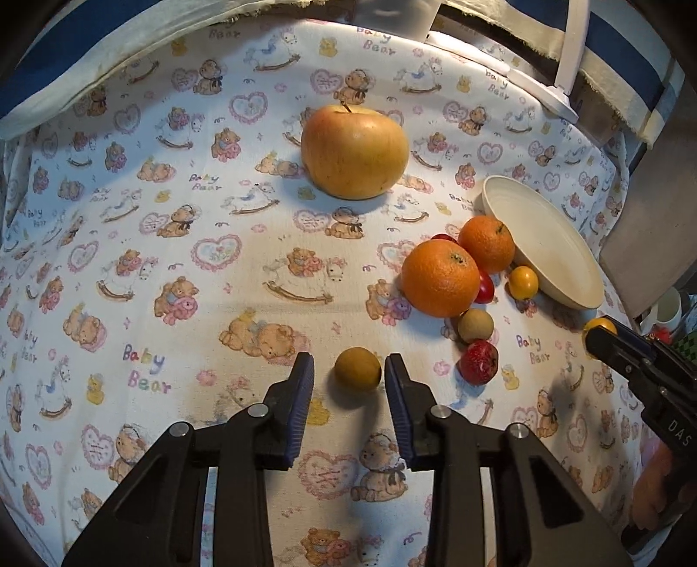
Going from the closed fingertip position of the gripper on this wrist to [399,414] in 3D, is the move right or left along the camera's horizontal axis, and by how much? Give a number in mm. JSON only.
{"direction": "right", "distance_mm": 18}

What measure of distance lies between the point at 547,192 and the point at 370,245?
1.032ft

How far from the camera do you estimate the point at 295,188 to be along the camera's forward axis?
217mm

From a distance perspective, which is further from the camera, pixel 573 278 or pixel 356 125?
pixel 573 278

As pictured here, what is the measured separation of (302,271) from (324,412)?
88mm

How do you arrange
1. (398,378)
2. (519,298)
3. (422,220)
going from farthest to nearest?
1. (422,220)
2. (519,298)
3. (398,378)

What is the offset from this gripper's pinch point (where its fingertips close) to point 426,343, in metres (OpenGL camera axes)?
(0.049, 0.003, -0.027)

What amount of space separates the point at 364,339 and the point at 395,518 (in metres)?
0.103

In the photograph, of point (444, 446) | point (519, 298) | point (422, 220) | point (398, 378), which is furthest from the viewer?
point (422, 220)

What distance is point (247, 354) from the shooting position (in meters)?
0.132

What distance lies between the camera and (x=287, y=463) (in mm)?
66

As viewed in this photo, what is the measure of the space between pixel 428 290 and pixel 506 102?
241mm

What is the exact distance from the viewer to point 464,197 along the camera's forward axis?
27.0cm

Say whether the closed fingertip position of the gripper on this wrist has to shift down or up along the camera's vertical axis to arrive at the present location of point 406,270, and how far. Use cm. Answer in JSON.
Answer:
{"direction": "up", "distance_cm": 4.7}

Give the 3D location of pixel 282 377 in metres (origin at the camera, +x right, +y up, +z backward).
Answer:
(-0.033, -0.044, -0.130)

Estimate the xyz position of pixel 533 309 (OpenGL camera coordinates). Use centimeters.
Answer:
(16.5, -1.6, -19.5)

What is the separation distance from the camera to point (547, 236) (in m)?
0.266

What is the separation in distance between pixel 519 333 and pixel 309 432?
0.167 metres

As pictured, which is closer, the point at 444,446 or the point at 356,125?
the point at 444,446

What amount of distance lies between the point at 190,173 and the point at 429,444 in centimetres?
27.2

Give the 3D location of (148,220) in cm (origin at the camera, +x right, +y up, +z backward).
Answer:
(-16.1, 5.7, -16.8)

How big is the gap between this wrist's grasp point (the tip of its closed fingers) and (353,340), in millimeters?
21

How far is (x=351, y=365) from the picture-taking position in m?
0.121

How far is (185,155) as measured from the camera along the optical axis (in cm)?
20.4

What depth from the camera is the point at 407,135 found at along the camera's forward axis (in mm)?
235

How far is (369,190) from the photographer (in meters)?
0.199

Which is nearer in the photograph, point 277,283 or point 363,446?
point 363,446
